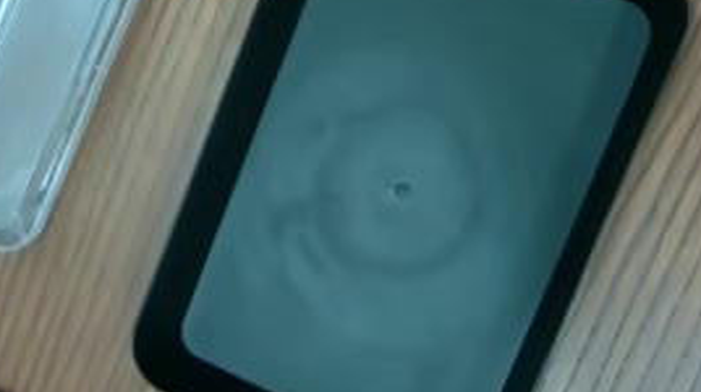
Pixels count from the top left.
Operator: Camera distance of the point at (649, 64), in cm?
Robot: 40.7 cm
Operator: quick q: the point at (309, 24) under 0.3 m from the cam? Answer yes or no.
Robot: no
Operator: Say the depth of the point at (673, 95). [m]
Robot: 0.408 m
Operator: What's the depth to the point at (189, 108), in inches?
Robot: 17.9 in
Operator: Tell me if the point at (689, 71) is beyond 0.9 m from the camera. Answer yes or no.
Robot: no
